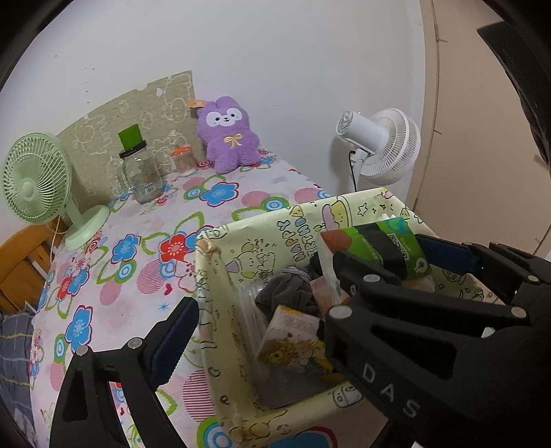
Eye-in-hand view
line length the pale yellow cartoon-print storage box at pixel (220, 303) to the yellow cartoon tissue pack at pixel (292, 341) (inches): 2.4
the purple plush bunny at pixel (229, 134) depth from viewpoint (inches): 17.4
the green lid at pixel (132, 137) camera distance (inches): 13.2
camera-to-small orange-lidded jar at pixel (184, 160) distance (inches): 18.5
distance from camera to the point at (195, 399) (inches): 6.0
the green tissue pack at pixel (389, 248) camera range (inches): 4.8
